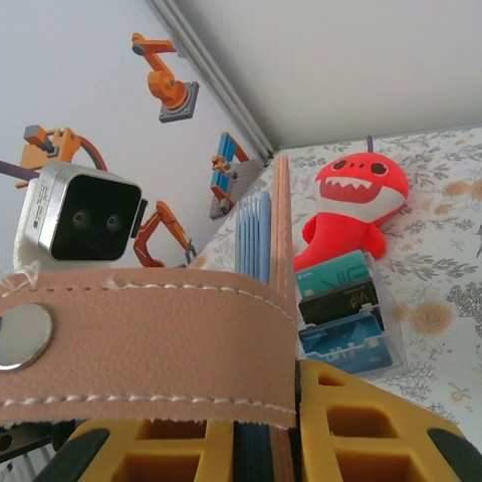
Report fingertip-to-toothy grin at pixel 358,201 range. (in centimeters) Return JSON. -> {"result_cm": 44.1}
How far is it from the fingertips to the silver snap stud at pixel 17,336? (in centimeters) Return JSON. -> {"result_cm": 5.7}
